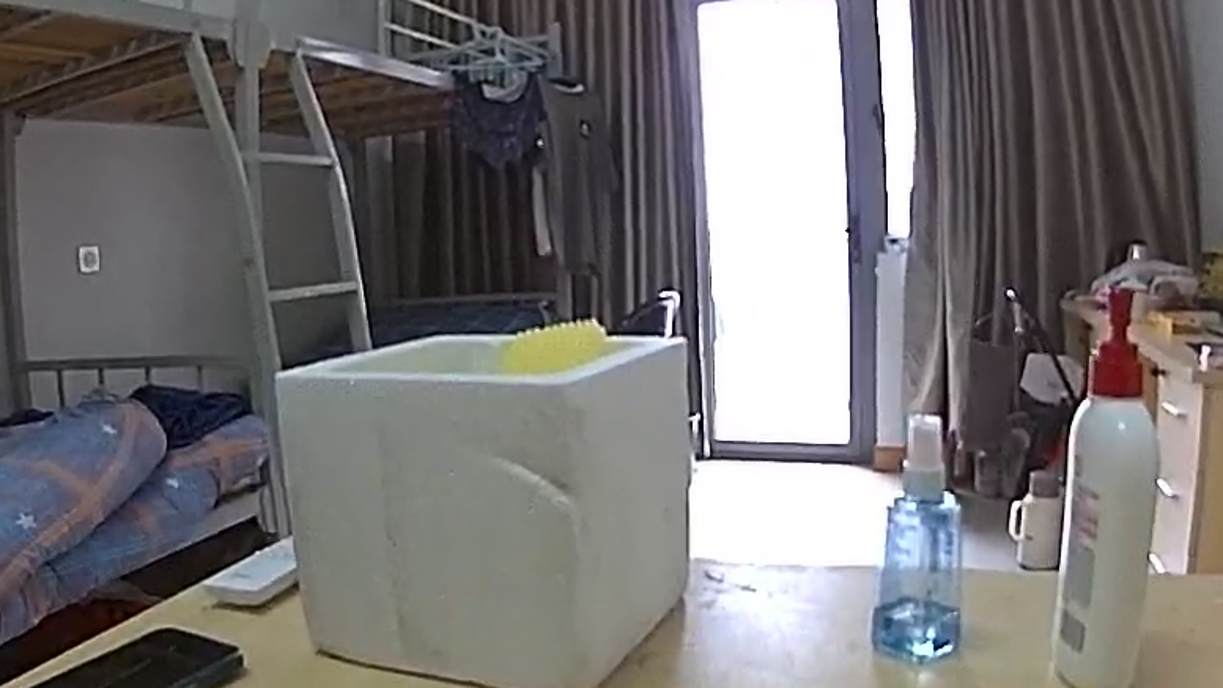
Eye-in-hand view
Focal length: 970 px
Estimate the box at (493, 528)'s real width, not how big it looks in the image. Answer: 22.5 cm
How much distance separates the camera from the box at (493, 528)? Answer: 45.9 cm
